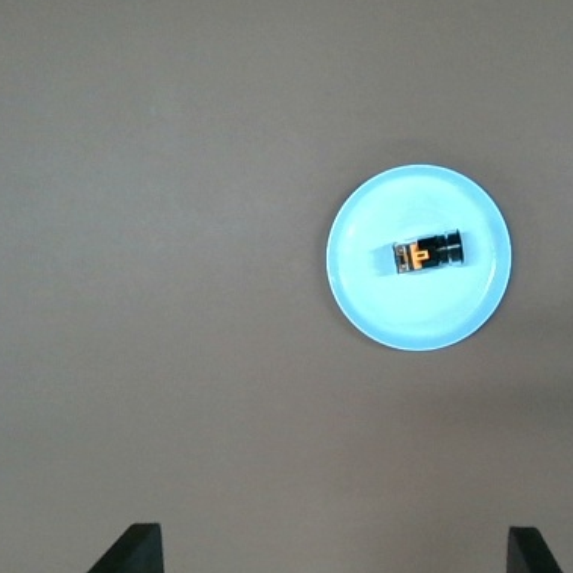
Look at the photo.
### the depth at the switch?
0.57 m

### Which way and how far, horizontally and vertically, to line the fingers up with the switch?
0.06 m right and 0.11 m up

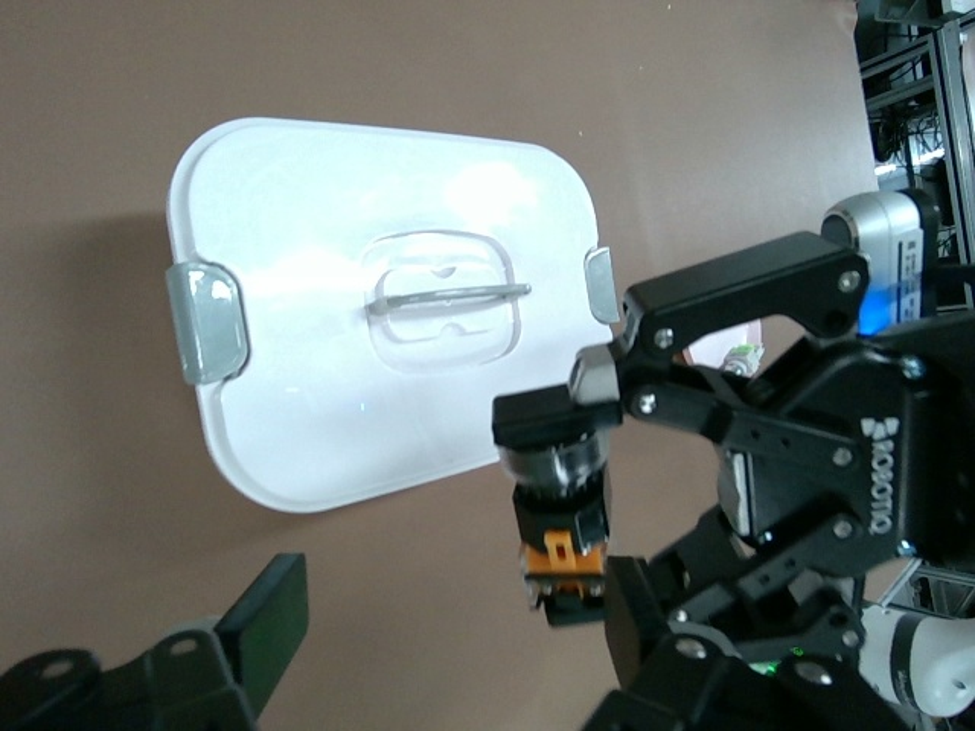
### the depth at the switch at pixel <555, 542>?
0.19 m

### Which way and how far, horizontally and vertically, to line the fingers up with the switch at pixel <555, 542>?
0.03 m right and 0.01 m up

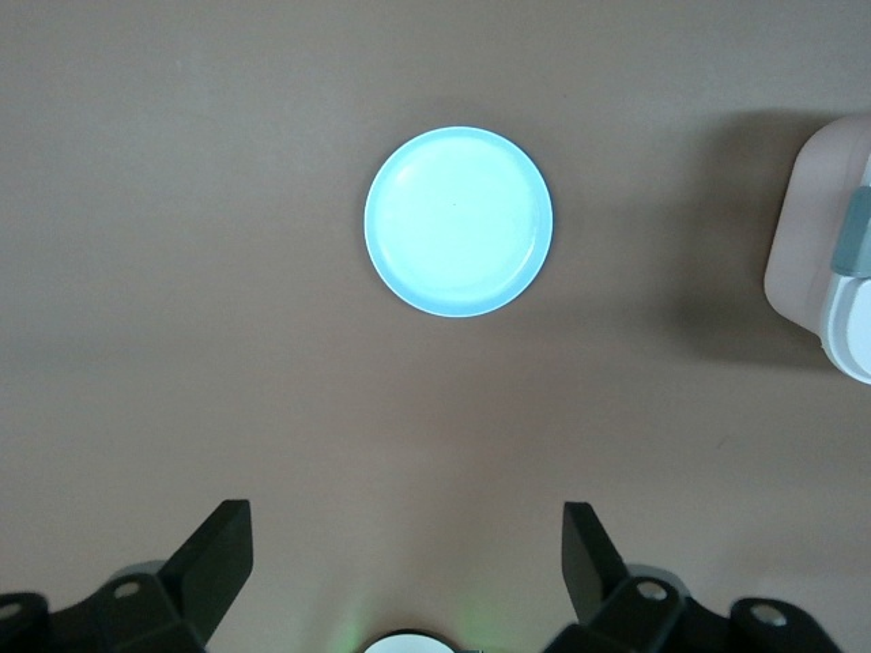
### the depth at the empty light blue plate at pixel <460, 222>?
0.53 m

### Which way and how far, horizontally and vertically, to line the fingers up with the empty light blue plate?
0.03 m right and 0.14 m up

